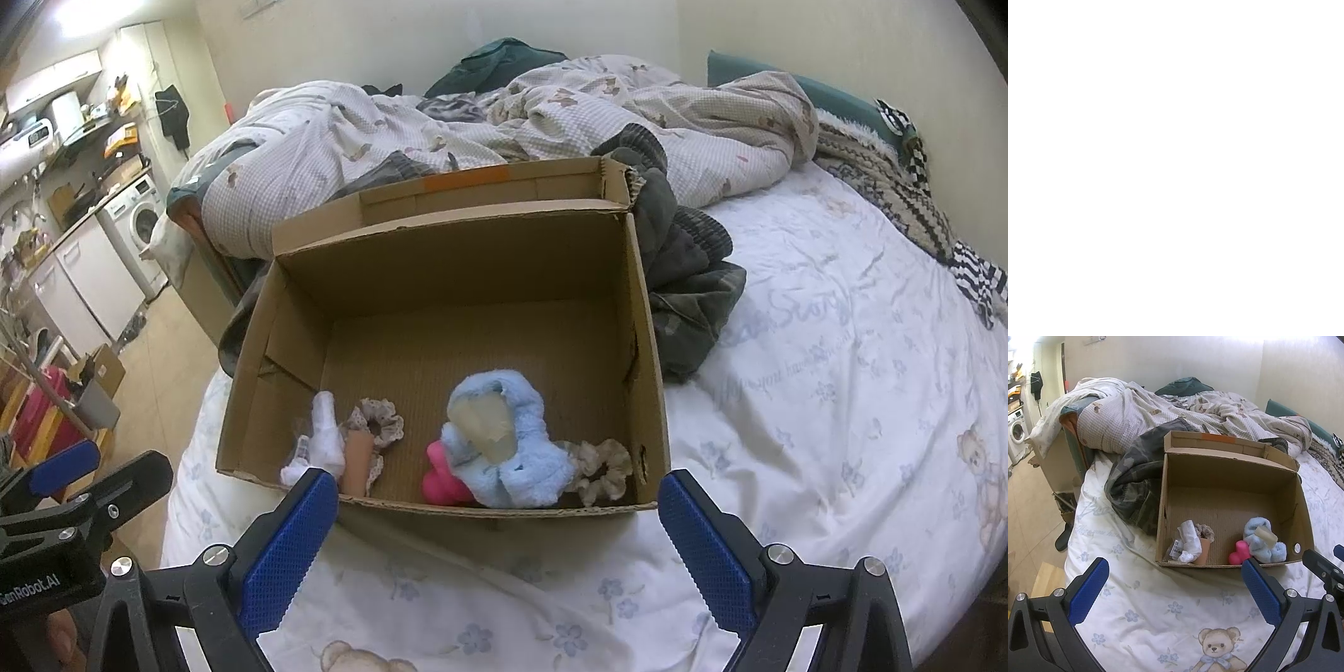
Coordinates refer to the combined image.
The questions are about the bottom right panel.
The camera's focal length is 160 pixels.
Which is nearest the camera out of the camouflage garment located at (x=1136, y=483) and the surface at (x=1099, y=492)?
camouflage garment located at (x=1136, y=483)
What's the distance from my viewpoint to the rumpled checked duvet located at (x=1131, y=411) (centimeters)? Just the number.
49
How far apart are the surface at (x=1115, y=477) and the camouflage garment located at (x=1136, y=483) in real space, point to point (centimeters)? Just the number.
5
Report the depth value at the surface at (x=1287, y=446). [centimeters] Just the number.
35
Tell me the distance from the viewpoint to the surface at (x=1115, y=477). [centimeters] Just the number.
31
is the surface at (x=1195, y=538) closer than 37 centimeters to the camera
yes
